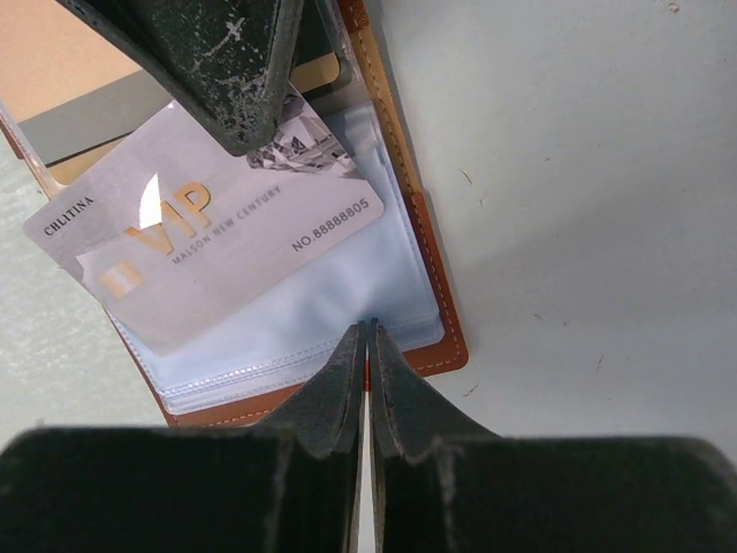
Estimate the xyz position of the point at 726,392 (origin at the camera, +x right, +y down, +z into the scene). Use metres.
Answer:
(0.114, 0.037, 0.156)

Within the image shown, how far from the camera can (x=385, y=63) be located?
5.00 inches

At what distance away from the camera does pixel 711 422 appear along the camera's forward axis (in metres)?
0.16

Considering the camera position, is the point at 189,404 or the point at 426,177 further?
the point at 189,404

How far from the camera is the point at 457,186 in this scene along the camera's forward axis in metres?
0.14

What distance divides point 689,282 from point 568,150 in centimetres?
5.5

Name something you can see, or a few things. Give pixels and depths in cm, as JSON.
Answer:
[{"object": "silvery VIP credit card", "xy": [212, 236], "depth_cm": 13.7}]

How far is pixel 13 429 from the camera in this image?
0.18 metres

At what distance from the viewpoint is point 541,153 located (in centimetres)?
13.3

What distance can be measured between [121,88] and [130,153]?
1.6 cm

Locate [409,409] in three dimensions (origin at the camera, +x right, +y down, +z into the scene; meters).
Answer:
(0.007, 0.022, 0.084)

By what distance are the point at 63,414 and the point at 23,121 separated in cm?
10.6

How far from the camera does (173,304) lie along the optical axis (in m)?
0.15

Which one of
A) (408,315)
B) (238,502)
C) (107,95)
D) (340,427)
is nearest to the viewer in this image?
(238,502)

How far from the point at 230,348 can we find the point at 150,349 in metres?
0.03

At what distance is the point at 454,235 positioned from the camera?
14.3 cm

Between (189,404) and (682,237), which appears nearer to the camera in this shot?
(682,237)

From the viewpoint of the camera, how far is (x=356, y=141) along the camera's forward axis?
0.13 m
